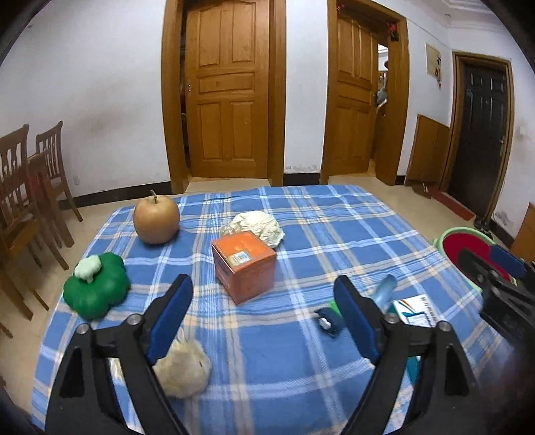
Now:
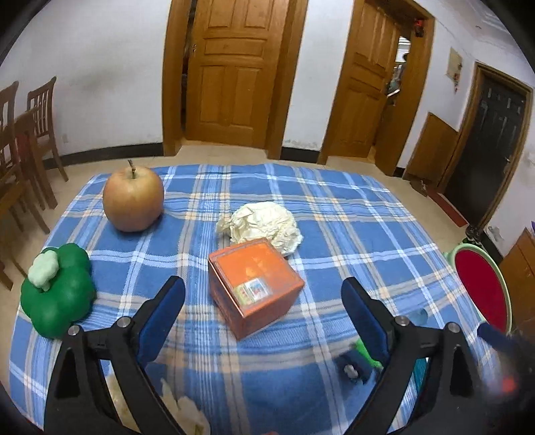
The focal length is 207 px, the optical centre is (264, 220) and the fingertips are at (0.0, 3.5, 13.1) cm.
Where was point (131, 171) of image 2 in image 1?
[154, 198]
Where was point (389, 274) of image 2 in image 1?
[365, 256]
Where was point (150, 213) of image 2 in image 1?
[170, 229]
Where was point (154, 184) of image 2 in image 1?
[172, 207]
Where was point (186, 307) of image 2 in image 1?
[199, 287]
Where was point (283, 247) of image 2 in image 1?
[268, 241]
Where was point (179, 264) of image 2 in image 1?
[194, 260]
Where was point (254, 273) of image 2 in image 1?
[241, 249]
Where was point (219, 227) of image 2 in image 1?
[222, 232]
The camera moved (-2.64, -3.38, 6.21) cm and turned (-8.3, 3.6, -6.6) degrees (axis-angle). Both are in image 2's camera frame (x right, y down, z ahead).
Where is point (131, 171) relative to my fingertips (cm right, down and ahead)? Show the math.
In image 1: (154, 198)
Lens distortion: too large to triangulate
Depth by eye ≈ 17.0 cm
Right of the camera ≈ -13.3 cm
Down from the camera ≈ -4.9 cm
Offset = (right, down, depth) − fingertips = (-13.3, -4.9, 17.0) − (0.0, 3.5, 13.1) = (-13.3, -8.4, 3.9) cm
Between the fingers? no
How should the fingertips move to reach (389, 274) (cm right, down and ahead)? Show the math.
In image 1: (365, 256)
Lens distortion: too large to triangulate
Depth by eye ≈ 18.6 cm
Right of the camera ≈ 13.3 cm
Down from the camera ≈ 5.7 cm
Offset = (right, down, depth) − fingertips = (13.3, 5.7, 18.6) − (0.0, 3.5, 13.1) = (13.3, 2.2, 5.5) cm
Between the fingers? no
